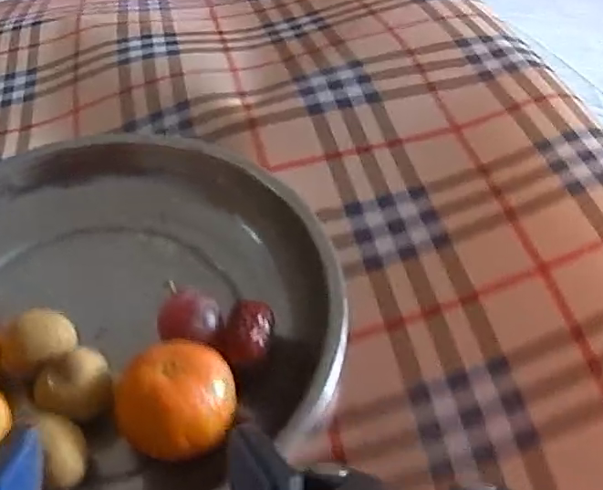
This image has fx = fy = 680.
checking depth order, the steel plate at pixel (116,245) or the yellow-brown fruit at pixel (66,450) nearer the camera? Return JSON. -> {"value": "yellow-brown fruit"}
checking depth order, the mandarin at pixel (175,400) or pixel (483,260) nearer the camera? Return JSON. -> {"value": "mandarin at pixel (175,400)"}
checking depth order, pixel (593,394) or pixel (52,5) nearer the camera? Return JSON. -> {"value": "pixel (593,394)"}
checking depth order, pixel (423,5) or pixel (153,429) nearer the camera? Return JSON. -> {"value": "pixel (153,429)"}
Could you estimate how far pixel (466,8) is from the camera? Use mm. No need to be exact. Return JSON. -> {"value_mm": 415}
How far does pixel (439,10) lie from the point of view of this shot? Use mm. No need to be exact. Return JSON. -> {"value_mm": 414}
